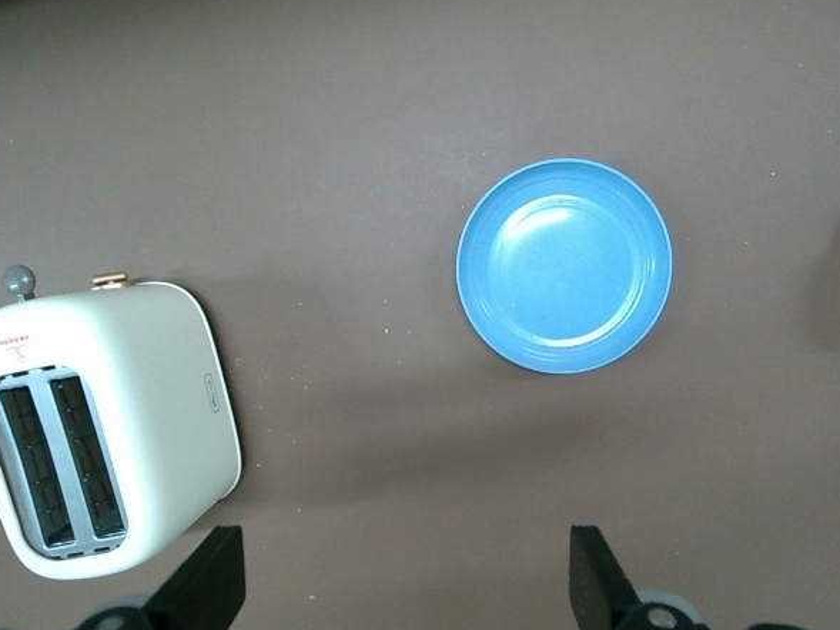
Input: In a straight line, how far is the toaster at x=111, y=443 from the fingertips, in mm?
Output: Around 341 mm
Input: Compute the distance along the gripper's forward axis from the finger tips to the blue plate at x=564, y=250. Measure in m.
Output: Around 0.37 m
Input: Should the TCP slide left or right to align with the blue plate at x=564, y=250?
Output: Right
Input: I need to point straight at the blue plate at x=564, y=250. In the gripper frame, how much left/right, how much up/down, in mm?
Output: Right by 124 mm, then up by 104 mm
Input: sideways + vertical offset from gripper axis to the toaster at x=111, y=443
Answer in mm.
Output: Left by 237 mm, then down by 46 mm
